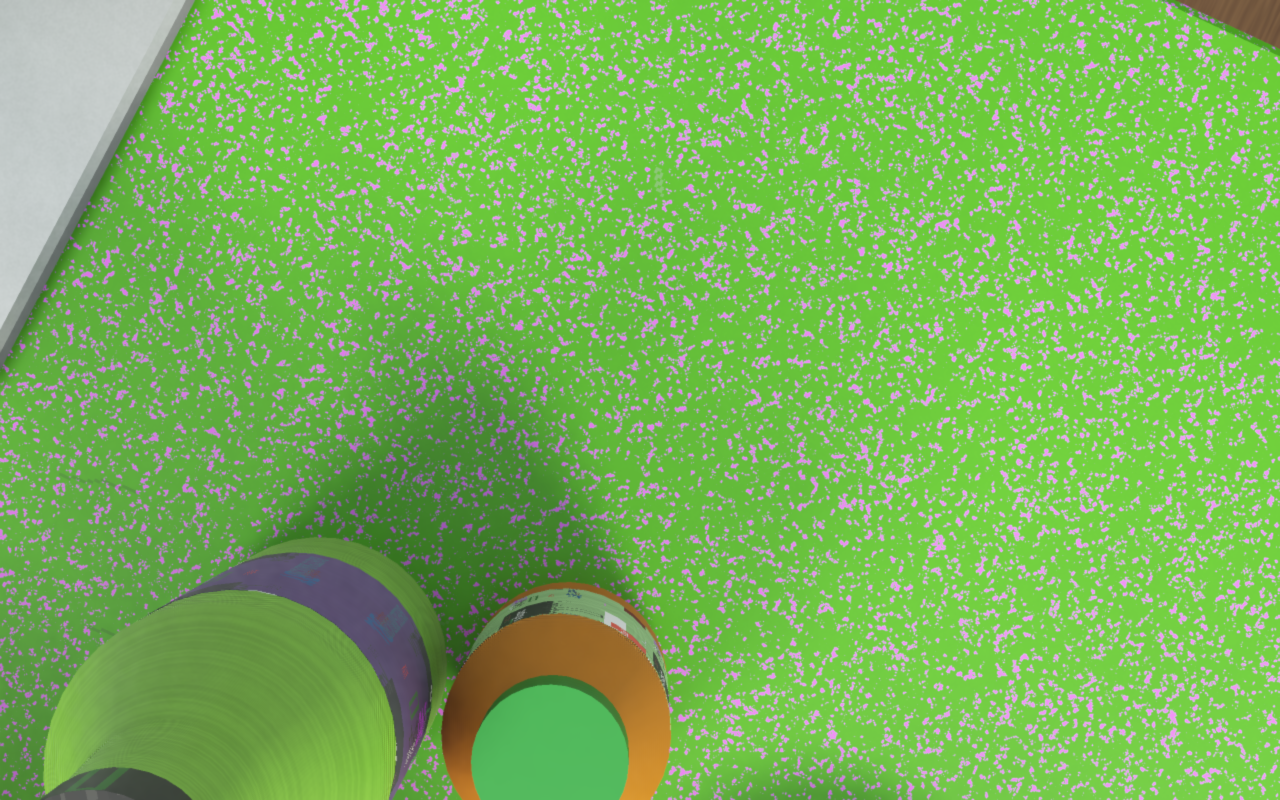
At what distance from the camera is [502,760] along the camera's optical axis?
449mm

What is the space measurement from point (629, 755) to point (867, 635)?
10.7 centimetres

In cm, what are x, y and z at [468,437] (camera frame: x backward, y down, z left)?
(-55.3, 0.9, 4.0)

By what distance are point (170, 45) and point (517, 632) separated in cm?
17.0

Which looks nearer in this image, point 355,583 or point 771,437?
point 355,583

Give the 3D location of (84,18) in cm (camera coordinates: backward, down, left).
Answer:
(-53.9, -8.7, 12.7)

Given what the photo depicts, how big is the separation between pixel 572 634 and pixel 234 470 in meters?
0.116

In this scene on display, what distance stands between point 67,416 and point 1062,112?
0.244 m

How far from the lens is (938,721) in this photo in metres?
0.555

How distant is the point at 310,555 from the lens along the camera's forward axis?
1.671 ft

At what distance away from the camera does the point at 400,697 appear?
456 mm

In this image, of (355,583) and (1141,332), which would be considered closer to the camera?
(355,583)

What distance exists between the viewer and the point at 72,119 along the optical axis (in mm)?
539

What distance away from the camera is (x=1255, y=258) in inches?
21.73

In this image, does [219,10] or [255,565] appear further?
[219,10]

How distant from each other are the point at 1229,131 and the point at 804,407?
0.118 m

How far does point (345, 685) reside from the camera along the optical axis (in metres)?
0.413

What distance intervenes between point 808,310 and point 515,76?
8.8 cm

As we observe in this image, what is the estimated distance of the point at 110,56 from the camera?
539 millimetres

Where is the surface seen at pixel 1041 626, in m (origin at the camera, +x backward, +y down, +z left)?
(-0.554, 0.053, -0.094)

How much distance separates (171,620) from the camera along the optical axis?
411 mm
